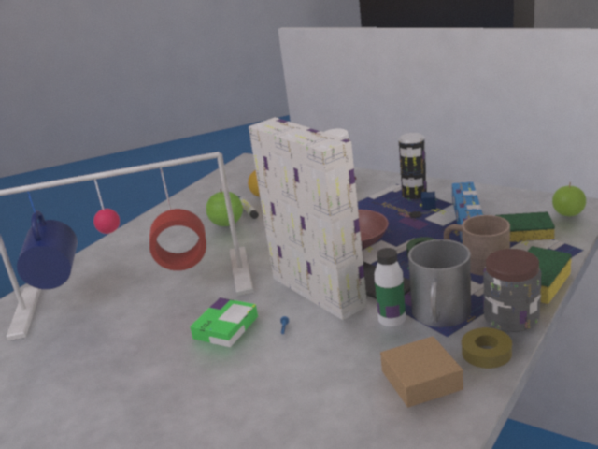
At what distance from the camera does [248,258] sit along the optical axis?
1.335m

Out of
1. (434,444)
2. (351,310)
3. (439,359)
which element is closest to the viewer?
(434,444)

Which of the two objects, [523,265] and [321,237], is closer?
[523,265]

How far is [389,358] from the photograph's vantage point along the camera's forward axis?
3.147 feet

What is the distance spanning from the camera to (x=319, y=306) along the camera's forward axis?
1.159 m

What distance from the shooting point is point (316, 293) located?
1150mm

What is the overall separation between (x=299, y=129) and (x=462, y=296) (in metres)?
0.352

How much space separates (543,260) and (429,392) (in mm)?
345

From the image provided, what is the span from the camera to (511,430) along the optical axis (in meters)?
2.019

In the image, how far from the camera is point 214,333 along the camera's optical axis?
3.571ft

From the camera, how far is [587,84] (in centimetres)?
152.6

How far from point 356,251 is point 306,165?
0.523 feet

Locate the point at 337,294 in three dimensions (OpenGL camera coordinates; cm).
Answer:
(6.1, -10.9, -109.6)

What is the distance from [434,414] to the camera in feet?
2.958

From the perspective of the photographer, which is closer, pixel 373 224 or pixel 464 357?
pixel 464 357

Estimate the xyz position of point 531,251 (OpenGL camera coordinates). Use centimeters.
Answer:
(38.3, -4.4, -115.8)

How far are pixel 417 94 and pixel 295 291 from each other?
0.774m

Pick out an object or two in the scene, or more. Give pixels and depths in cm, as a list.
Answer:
- jar [512, 290]: 99.5 cm
- mug [440, 286]: 103.3 cm
- box [224, 322]: 110.6 cm
